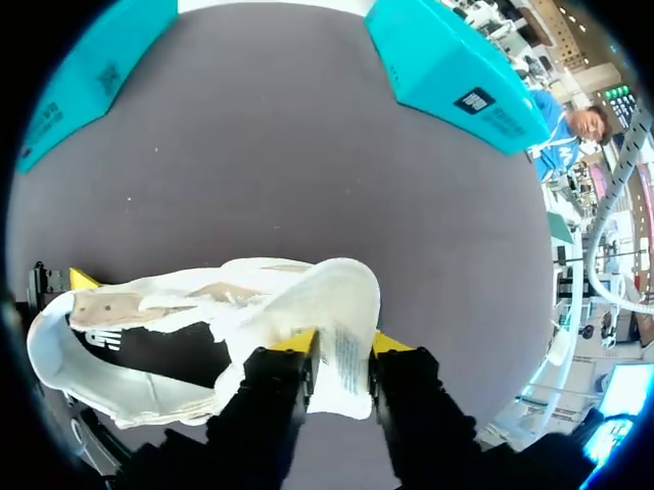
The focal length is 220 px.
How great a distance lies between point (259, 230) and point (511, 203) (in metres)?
0.46

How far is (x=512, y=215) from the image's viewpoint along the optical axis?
1.095ft

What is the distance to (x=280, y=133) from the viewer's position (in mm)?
182

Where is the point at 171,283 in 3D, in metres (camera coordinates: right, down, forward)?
(-0.128, 0.024, 0.122)

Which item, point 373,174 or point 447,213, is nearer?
point 373,174

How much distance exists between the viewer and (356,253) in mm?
199

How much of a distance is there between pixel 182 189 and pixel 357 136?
186 millimetres

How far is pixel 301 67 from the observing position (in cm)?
19.6

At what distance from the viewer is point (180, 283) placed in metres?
0.12

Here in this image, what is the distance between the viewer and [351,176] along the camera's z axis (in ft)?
0.67

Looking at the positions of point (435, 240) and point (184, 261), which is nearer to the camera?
point (184, 261)

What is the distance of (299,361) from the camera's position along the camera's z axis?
3.17 inches

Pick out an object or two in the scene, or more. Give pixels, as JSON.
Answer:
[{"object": "white tongue", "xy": [343, 290]}]

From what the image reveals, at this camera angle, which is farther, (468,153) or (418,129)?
(468,153)

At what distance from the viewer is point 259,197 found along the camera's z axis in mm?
172

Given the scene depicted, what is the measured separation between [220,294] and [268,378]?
8.7cm

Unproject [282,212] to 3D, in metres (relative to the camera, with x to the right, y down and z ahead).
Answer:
(-0.051, -0.033, 0.178)

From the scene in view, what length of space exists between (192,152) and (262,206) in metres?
0.09
